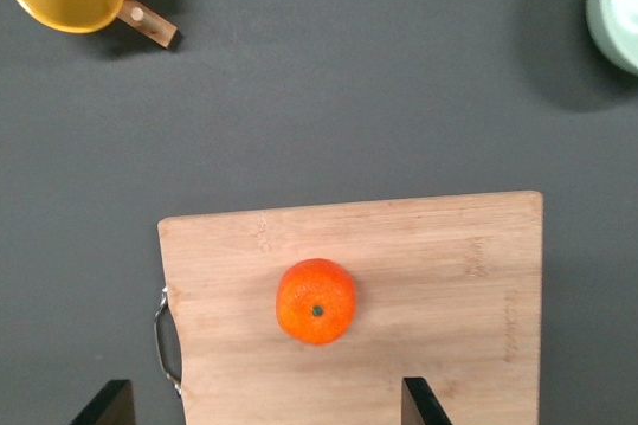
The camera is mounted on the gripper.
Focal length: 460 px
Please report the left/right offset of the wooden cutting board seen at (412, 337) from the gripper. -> For the wooden cutting board seen at (412, 337): 4.4 in right.
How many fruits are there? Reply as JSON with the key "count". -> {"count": 1}
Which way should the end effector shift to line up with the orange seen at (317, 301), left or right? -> Right.
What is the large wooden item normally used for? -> Cutting and preparing food
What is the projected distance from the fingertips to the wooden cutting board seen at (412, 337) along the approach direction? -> 9.6 in in the pointing direction.
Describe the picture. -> An orange citrus fruit sits on a light wooden cutting board with a metal handle on a dark grey surface, with a yellow container with a wooden handle and a pale rounded object partly visible at the top corners.
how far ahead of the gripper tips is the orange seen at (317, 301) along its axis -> Approx. 7.4 in.
